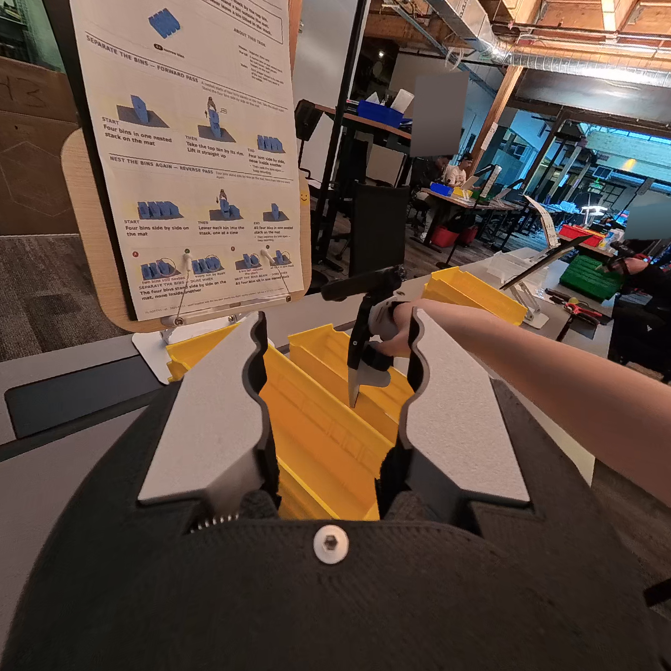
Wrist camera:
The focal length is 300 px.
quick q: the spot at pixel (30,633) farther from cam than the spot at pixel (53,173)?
nope
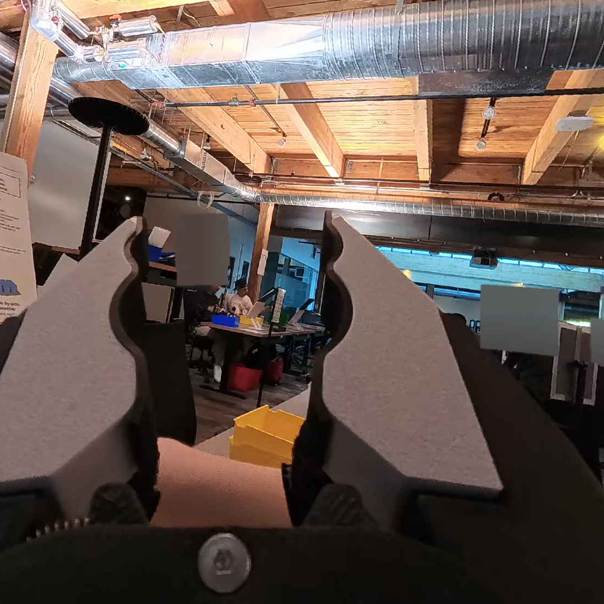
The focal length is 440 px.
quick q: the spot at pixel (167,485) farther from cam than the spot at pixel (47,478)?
yep
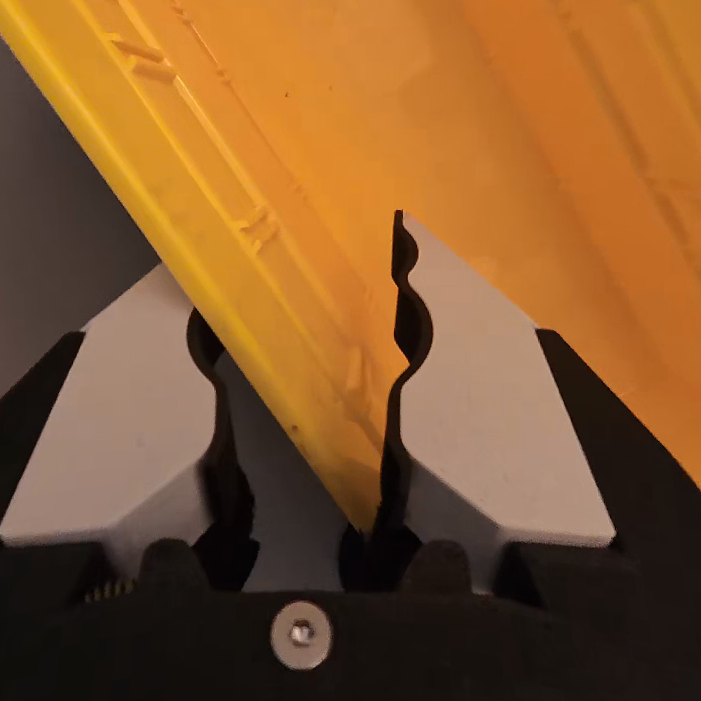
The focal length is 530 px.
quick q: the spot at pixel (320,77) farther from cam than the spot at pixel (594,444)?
yep
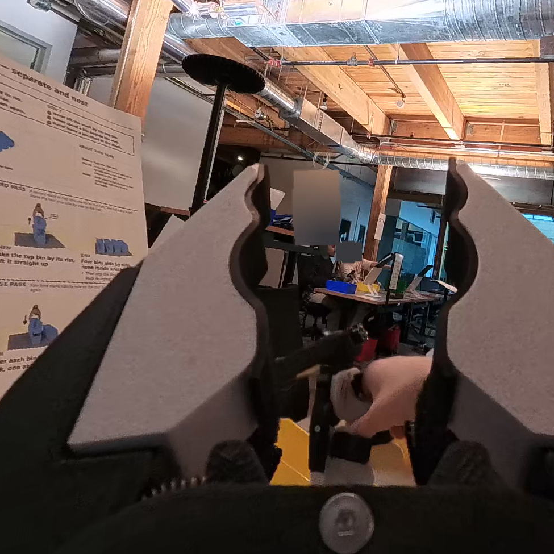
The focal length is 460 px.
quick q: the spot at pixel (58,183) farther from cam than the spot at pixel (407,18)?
nope
